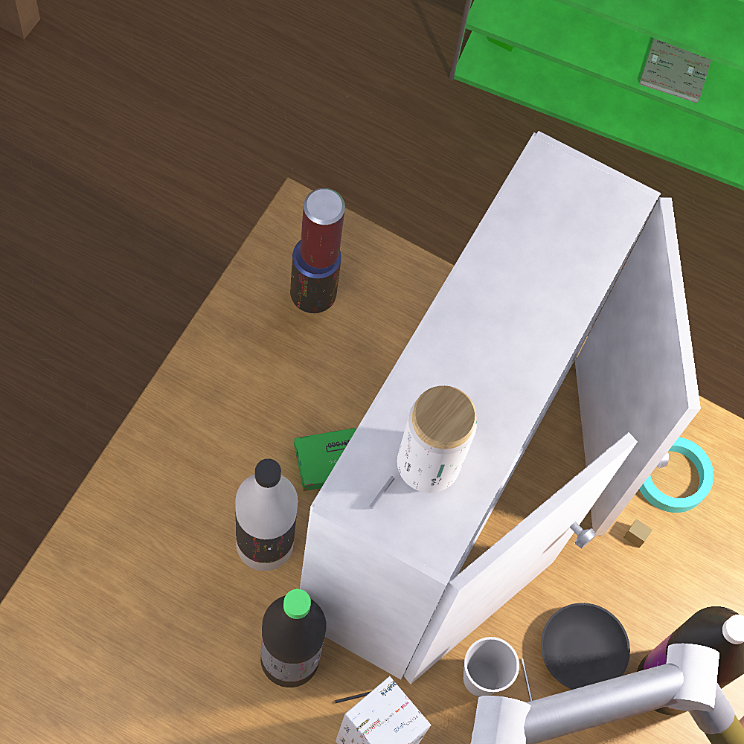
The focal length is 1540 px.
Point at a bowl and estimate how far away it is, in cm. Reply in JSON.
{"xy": [584, 645], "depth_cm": 202.3}
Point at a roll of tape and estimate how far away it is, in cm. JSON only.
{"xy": [704, 480], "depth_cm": 210.3}
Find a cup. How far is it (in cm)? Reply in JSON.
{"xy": [489, 666], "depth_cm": 200.3}
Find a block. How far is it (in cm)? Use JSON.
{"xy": [637, 533], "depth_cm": 205.8}
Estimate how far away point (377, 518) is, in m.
1.566
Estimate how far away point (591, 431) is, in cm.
208.2
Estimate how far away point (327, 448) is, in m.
2.076
